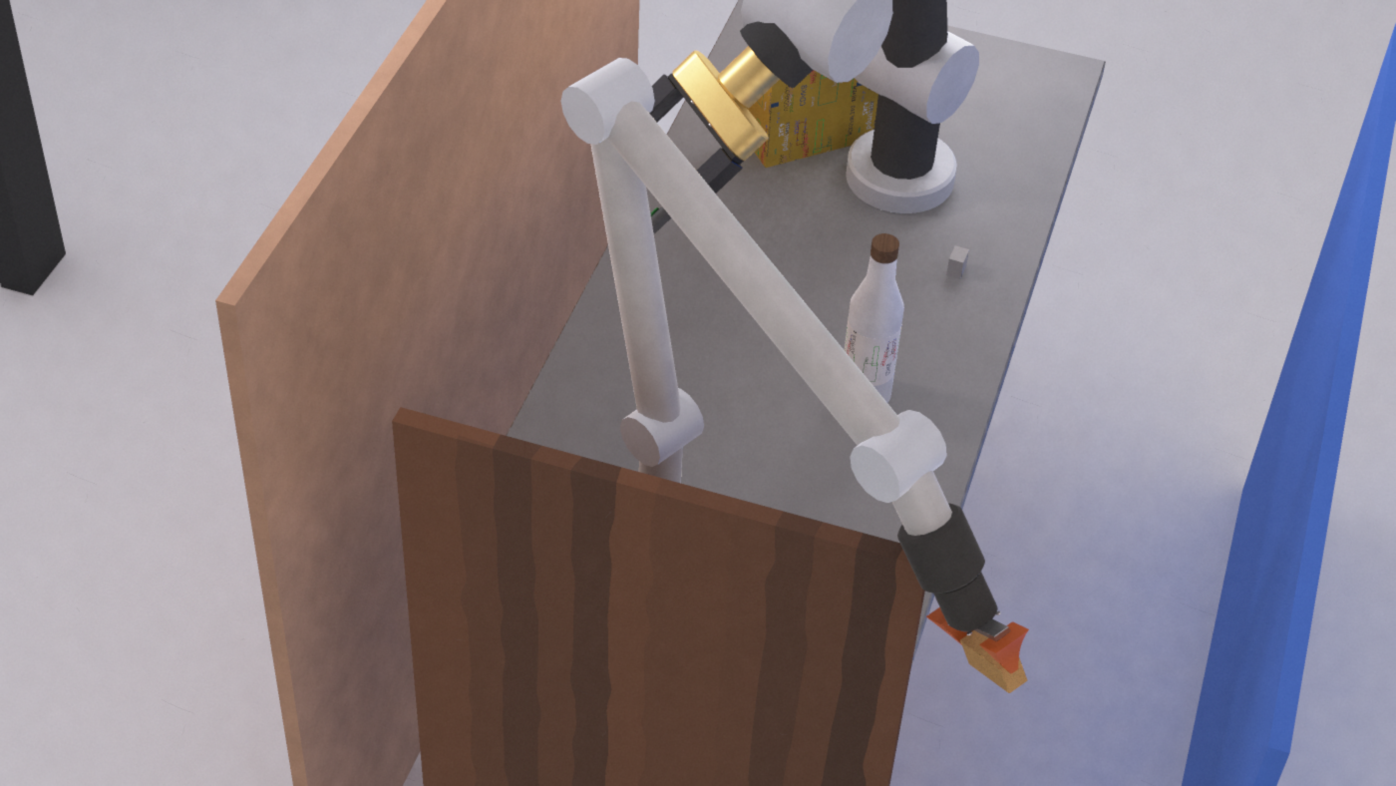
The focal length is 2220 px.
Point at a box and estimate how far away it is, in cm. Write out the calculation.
Pixel: (990, 663)
Edge pixels: (964, 638), (1024, 683)
Size in the image = √((1024 - 964)² + (683 - 638)²) = 75 px
Actual size ≈ 6.9 cm
Depth = focal length × actual size / size in the image = 2220 × 6.9 / 75 = 204.2 cm
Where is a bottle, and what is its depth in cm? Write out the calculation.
Pixel: (876, 317)
Edge pixels: (848, 312), (902, 320)
Size in the image = √((902 - 848)² + (320 - 312)²) = 55 px
Actual size ≈ 5.9 cm
Depth = focal length × actual size / size in the image = 2220 × 5.9 / 55 = 238.1 cm
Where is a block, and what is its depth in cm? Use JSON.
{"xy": [957, 262], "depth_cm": 267.7}
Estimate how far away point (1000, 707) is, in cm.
318.2
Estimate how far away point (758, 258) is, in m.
1.98
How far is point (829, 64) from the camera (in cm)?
220.3
